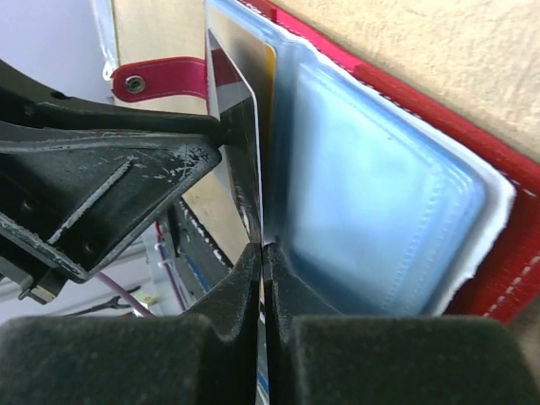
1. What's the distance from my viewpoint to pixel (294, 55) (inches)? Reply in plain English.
The camera sees pixel (294, 55) at a depth of 4.3in.
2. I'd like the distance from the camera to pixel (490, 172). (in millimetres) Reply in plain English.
Pixel (490, 172) sits 65mm from the camera.
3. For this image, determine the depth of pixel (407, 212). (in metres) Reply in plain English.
Pixel (407, 212) lies at roughly 0.081m from the camera.
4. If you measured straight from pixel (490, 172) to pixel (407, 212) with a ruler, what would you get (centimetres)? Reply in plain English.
distance from pixel (490, 172) to pixel (407, 212) is roughly 2.0cm
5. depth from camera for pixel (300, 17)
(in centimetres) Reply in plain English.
Pixel (300, 17) sits 11.2cm from the camera.
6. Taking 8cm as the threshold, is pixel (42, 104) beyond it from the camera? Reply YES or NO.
YES
